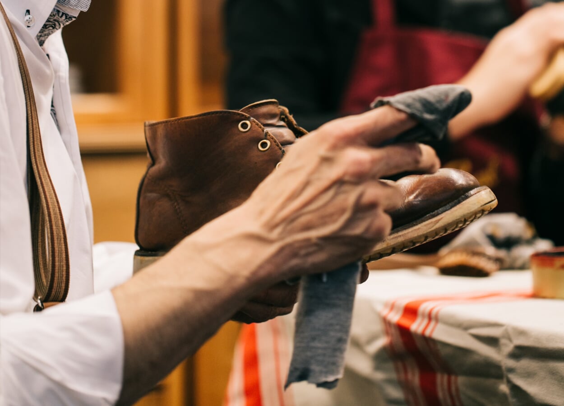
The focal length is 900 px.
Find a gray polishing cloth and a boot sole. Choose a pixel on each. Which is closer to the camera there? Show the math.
Gray polishing cloth: at (342, 283), depth: about 62.5 cm
Boot sole: at (406, 231), depth: about 70.5 cm
Depths: 62.5 < 70.5
Answer: gray polishing cloth
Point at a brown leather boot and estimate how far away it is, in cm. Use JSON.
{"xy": [243, 159], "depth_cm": 73.6}
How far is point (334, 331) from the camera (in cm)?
61.3
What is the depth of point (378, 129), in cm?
60.2
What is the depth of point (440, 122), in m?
0.610
